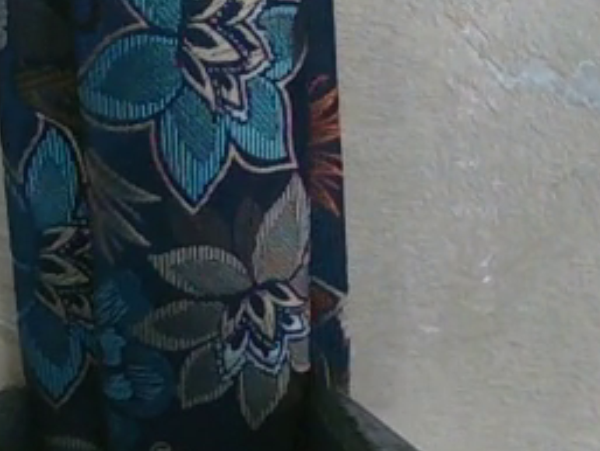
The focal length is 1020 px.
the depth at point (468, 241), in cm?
About 15.6 centimetres.
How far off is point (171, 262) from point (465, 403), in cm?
About 6.2 centimetres.
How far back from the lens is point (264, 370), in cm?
Looks like 13.9 centimetres.
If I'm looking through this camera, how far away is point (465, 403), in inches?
6.6 inches or so.
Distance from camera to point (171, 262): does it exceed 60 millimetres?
Yep
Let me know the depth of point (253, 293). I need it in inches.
5.3 inches or so.
